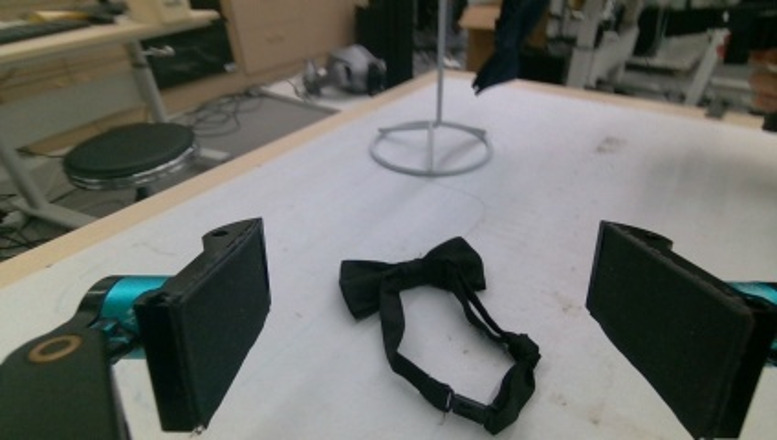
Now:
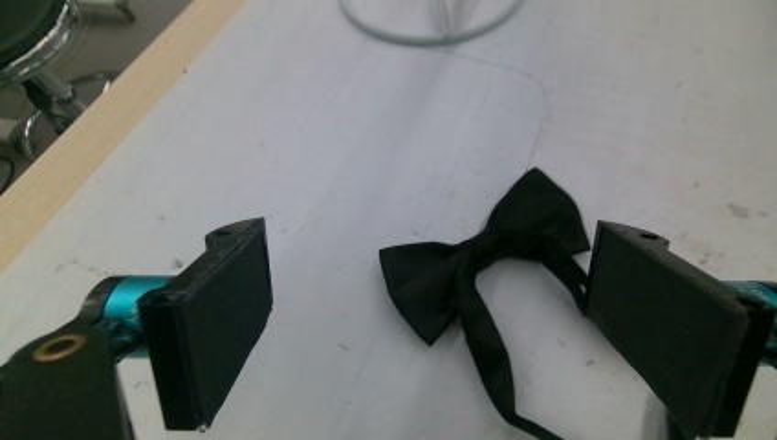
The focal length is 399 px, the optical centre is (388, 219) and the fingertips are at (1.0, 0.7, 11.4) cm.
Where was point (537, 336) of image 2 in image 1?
[433, 331]
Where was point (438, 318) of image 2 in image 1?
[366, 304]
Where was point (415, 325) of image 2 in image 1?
[349, 303]
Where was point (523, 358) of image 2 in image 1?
[418, 340]
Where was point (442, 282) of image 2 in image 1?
[374, 283]
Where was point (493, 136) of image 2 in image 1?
[442, 224]
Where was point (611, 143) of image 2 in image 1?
[520, 239]
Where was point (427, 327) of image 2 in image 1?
[357, 305]
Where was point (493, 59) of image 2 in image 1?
[457, 187]
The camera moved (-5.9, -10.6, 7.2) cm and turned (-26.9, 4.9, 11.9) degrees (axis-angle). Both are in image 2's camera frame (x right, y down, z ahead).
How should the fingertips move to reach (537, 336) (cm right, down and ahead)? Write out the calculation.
Match in image 1: (433, 331)
Lens distortion: small
Corrected for the turn = (433, 331) rotated by (26.9, -4.9, -11.9) degrees = (400, 133)
Parallax in y = 133 − 336 = -203 px
Pixels from centre = 133 − 219 = -86 px
Depth = (focal length × move down − pixels from centre × move ahead) / parallax = (399 × (-10.6) − (-86) × 7.2) / (-203) = (-4229.4 − (-619.2)) / (-203) = -3610.2 / (-203) = 17.8 cm
Right of the camera = (x − centre x) × depth / focal length = (537 − 388) × 17.8 / 399 = 6.6 cm
Down from the camera = (y − centre y) × depth / focal length = (336 − 219) × 17.8 / 399 = 5.2 cm
Offset = (right, down, depth) − fingertips = (6.6, 5.2, 17.8) − (1.0, 0.7, 11.4) = (5.6, 4.5, 6.4) cm
Is that point where the fingertips would close? no
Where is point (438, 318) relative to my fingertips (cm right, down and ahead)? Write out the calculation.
Match in image 1: (366, 304)
Lens distortion: small
Corrected for the turn = (366, 304) rotated by (26.9, -4.9, -11.9) degrees = (329, 121)
Parallax in y = 121 − 318 = -197 px
Pixels from centre = 121 − 219 = -98 px
Depth = (focal length × move down − pixels from centre × move ahead) / parallax = (399 × (-10.6) − (-98) × 7.2) / (-197) = (-4229.4 − (-705.6)) / (-197) = -3523.8 / (-197) = 17.9 cm
Right of the camera = (x − centre x) × depth / focal length = (438 − 388) × 17.9 / 399 = 2.2 cm
Down from the camera = (y − centre y) × depth / focal length = (318 − 219) × 17.9 / 399 = 4.4 cm
Offset = (right, down, depth) − fingertips = (2.2, 4.4, 17.9) − (1.0, 0.7, 11.4) = (1.2, 3.7, 6.5) cm
Is that point where the fingertips would close? no
